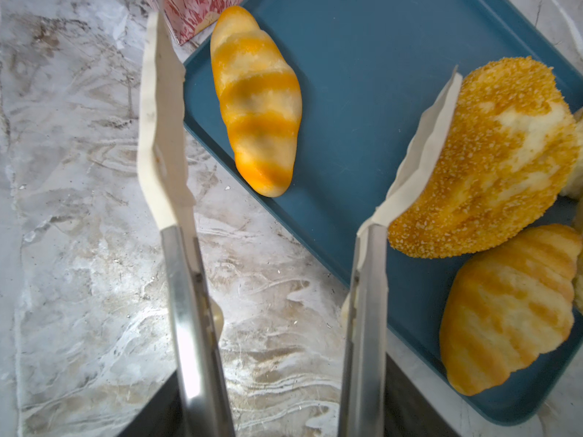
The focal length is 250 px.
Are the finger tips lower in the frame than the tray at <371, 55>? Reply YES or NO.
YES.
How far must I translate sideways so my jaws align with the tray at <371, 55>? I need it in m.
Roughly 0.075 m right.
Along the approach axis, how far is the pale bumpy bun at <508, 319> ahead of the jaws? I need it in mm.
55 mm.
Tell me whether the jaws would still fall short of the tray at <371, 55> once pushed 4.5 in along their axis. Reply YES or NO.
YES
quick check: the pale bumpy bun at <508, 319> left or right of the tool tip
It's right for the pale bumpy bun at <508, 319>.
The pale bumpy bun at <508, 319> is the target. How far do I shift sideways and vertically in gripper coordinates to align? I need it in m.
Move 0.150 m right and 0.045 m down.
